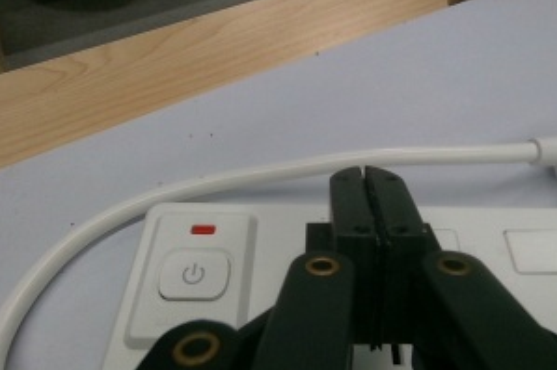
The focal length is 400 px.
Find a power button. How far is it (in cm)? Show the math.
Position in the image: (196, 268)
Edge pixels: (161, 275), (228, 275)
Apparent size = 228 - 161 = 67 px
Actual size ≈ 1.7 cm
Distance = focal length · actual size / apparent size = 400 · 1.7 / 67 = 10.1 cm
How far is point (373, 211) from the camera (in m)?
0.086
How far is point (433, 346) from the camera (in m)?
0.068
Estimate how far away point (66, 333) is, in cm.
12.1
